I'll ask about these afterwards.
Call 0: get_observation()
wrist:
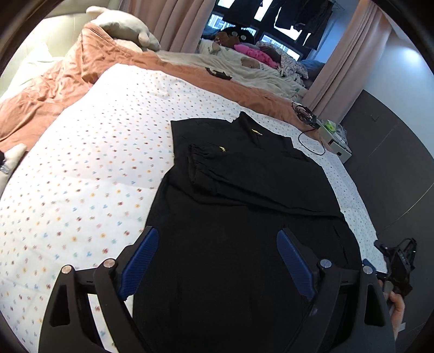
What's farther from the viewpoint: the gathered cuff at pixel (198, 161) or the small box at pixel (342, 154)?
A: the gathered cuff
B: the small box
B
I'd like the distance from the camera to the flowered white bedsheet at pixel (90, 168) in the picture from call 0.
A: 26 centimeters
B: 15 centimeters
A
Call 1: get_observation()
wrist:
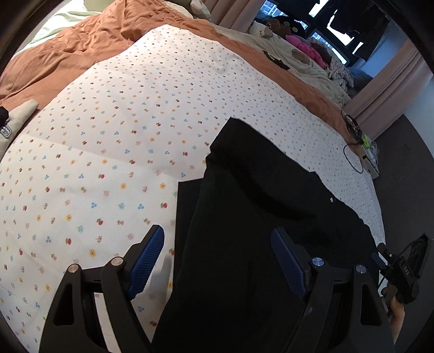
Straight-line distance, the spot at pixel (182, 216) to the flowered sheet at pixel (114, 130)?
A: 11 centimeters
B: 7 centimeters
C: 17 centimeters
C
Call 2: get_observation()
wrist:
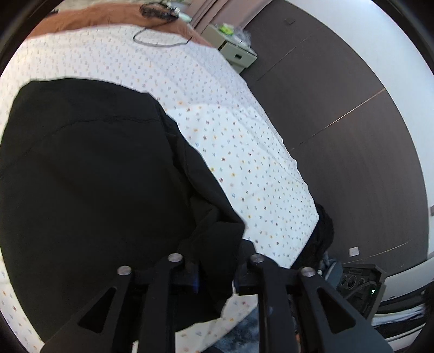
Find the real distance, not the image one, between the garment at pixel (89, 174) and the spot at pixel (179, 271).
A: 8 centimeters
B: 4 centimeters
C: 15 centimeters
C
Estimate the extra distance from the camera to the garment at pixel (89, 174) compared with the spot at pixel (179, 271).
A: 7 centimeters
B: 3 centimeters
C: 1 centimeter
A
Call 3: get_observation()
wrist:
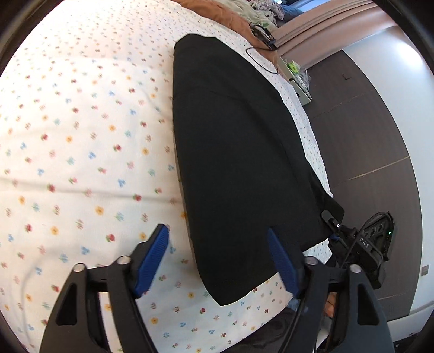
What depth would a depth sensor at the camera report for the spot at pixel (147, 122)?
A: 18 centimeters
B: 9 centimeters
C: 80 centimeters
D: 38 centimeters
A
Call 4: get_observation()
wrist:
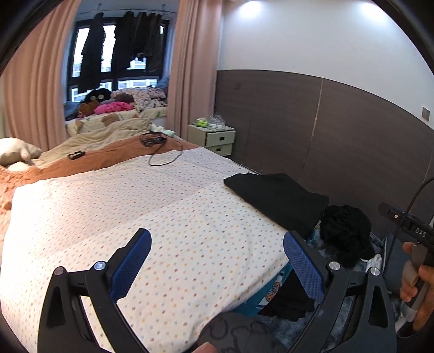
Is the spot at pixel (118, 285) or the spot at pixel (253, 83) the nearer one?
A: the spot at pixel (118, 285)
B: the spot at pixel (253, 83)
A
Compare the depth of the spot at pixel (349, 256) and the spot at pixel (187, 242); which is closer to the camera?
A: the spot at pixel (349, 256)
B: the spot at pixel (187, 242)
B
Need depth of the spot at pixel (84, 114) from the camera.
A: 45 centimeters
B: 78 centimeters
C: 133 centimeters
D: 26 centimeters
C
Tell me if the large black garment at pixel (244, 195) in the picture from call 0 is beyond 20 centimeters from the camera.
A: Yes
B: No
A
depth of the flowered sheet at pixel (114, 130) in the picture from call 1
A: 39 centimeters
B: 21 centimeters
B
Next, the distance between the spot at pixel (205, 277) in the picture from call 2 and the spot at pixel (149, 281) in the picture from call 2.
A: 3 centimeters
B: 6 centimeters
A
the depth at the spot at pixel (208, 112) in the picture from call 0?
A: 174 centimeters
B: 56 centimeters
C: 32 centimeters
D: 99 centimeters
B
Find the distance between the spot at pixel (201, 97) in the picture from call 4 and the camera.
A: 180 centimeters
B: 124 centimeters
A
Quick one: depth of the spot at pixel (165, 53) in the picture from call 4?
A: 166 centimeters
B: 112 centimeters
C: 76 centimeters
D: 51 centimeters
A
